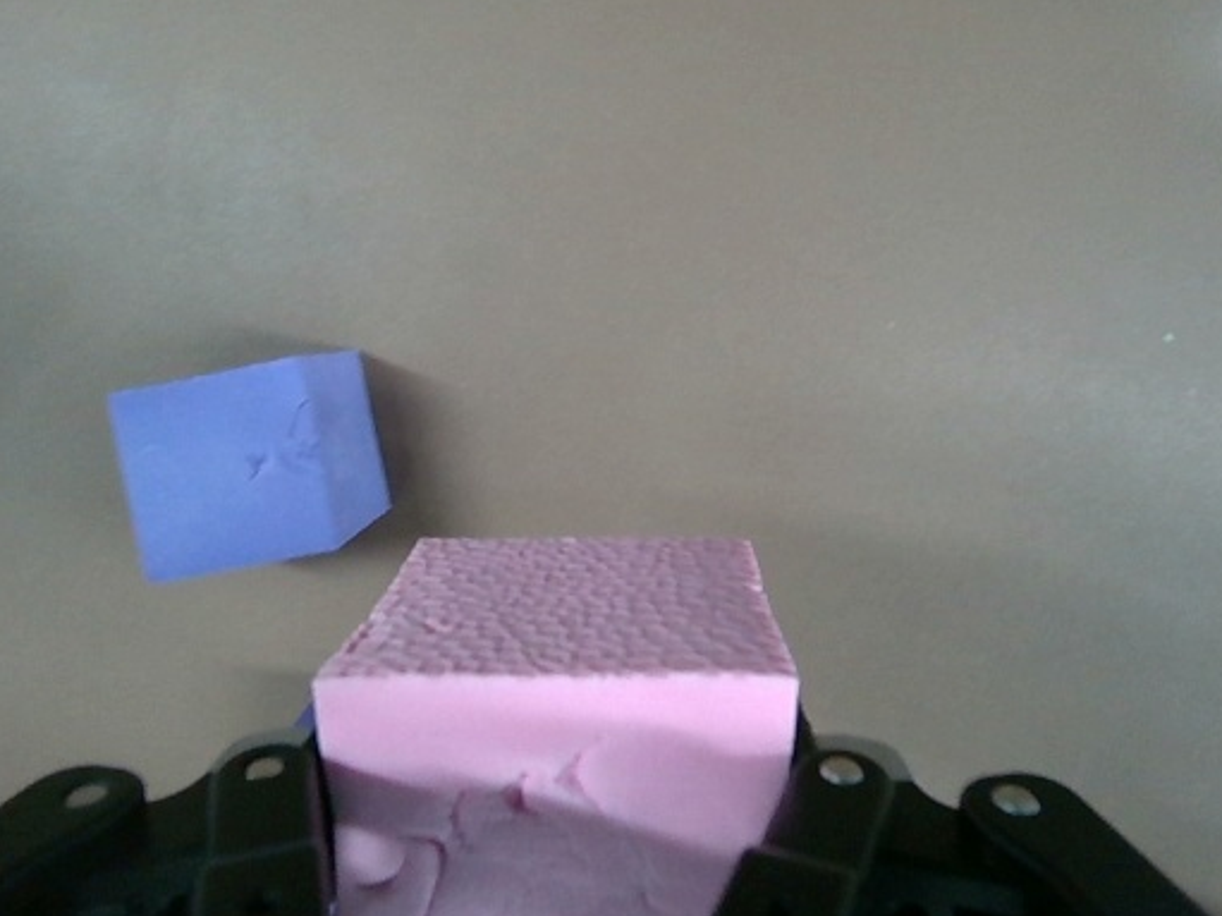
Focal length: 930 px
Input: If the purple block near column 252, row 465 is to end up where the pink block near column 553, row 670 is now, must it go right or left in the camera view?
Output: right
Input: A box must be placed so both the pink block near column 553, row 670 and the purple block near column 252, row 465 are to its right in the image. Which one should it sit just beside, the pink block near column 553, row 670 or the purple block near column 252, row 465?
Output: the purple block
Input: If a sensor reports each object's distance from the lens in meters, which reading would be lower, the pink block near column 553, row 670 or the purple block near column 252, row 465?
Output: the pink block
